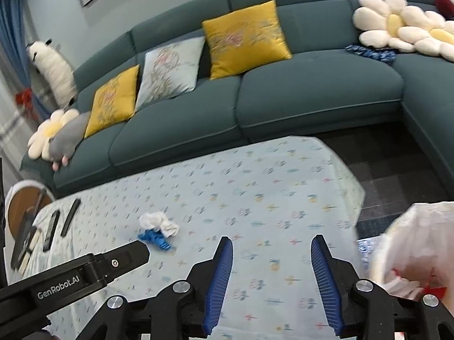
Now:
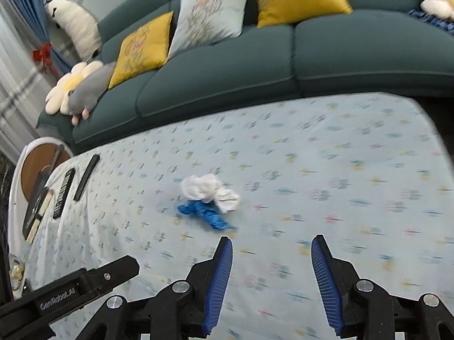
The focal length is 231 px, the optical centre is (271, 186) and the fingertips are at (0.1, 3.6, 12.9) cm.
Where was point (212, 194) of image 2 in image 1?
[159, 224]
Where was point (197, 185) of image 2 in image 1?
[149, 218]
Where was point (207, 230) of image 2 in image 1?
[158, 251]
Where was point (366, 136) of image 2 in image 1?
[271, 174]
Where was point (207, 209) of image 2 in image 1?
[157, 236]
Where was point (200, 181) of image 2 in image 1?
[151, 216]
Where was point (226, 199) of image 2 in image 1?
[170, 228]
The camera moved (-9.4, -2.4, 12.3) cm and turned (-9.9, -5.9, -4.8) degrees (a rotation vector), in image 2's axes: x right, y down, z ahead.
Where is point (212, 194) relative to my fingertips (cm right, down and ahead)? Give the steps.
In image 1: (159, 224)
Lens distortion: too large to triangulate
Depth by eye ≈ 29.9 cm
Right of the camera ≈ -7.8 cm
Down from the camera ≈ 0.9 cm
From the fingertips = (right, down, depth) − fingertips = (-7.8, 0.9, 29.9) − (0.1, 3.6, 12.9) = (-7.9, -2.7, 17.0) cm
Is that point where the fingertips would close? no
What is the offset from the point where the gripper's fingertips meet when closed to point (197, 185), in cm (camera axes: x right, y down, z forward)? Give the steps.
In image 1: (149, 218)
Lens distortion: too large to triangulate
Depth by eye ≈ 29.1 cm
Right of the camera ≈ -9.6 cm
Down from the camera ≈ -0.2 cm
From the fingertips = (right, down, depth) − fingertips = (-9.6, -0.2, 29.1) − (0.1, 3.6, 12.9) = (-9.7, -3.8, 16.2) cm
Is that point where the fingertips would close? no
